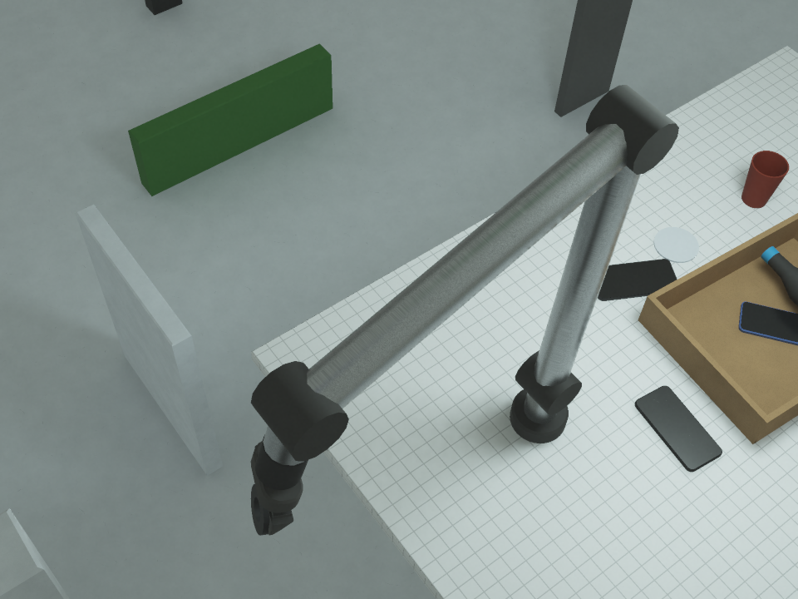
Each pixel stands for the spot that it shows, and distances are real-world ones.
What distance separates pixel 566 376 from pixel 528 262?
400 mm

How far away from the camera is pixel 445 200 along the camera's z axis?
326.2 centimetres

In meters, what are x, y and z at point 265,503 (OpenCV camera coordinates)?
(-0.155, 0.237, 1.186)

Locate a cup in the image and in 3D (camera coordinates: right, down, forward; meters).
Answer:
[763, 178], at (0.702, -0.233, 1.969)

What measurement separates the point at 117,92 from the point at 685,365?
239.1 cm

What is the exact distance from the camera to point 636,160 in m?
1.178

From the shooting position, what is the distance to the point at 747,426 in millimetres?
1725

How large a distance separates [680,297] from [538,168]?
1533mm

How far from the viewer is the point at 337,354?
1.099 metres

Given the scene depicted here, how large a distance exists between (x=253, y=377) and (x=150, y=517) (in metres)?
0.478

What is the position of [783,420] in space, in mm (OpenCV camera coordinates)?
(652, 205, 1734)

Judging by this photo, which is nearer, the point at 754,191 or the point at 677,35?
the point at 754,191

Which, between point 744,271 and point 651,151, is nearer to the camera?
point 651,151

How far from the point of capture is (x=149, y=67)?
11.751 ft

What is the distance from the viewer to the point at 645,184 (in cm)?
207.7

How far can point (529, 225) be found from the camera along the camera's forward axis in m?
1.146

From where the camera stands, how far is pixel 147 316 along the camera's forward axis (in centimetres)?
224.5

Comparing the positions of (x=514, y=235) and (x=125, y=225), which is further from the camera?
(x=125, y=225)
